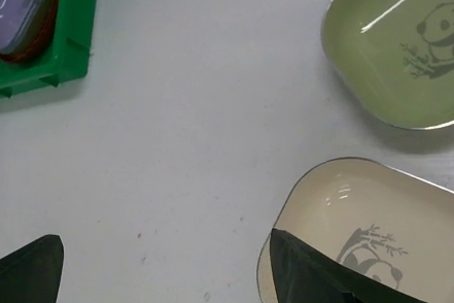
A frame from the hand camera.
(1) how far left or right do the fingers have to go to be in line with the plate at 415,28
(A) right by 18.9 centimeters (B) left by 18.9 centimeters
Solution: (A)
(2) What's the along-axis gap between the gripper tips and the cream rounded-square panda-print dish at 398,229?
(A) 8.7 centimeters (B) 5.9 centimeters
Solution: (A)
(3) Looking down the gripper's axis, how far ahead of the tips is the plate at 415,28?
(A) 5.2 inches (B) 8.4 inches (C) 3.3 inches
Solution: (B)
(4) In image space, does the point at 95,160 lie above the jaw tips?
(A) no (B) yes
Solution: (B)
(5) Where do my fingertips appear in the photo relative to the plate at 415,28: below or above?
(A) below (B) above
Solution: (A)
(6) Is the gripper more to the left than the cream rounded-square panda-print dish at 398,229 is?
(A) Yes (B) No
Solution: (A)
